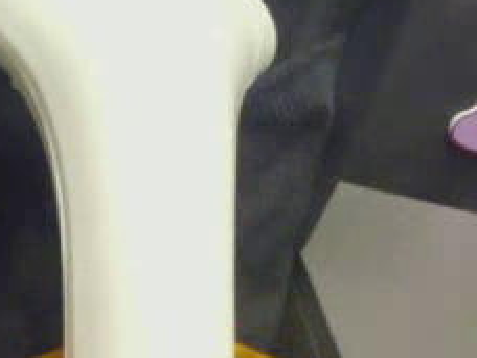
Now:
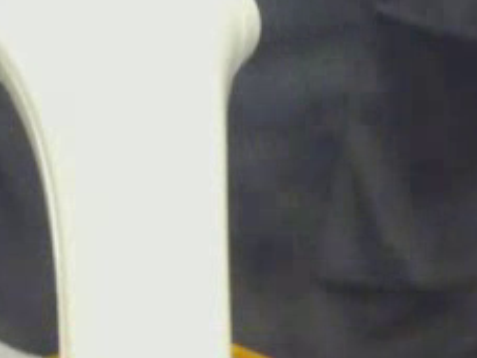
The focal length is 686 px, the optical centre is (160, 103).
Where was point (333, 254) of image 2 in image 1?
[12, 310]
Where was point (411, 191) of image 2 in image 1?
hidden
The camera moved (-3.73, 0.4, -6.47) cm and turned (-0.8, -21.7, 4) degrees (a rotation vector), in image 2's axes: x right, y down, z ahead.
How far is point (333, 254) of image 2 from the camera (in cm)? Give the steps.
Match in image 1: (12, 310)
Lens distortion: too large to triangulate
Depth: about 30.9 cm
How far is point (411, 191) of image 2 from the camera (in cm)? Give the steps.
Match in image 1: hidden, so can't triangulate
Depth: about 29.4 cm
